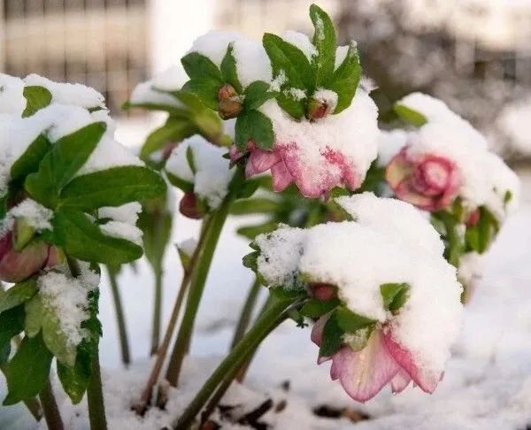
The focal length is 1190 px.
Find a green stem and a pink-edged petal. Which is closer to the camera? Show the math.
Green stem: pixel (197, 290), depth ≈ 71.3 cm
Pink-edged petal: pixel (365, 368), depth ≈ 54.1 cm
Depths: 54.1 < 71.3
Answer: pink-edged petal
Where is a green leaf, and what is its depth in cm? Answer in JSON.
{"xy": [112, 188], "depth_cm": 53.8}
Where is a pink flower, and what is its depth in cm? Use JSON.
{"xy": [298, 170], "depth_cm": 58.7}
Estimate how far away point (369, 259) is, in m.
0.541
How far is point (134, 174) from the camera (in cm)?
53.9
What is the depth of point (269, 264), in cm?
55.4
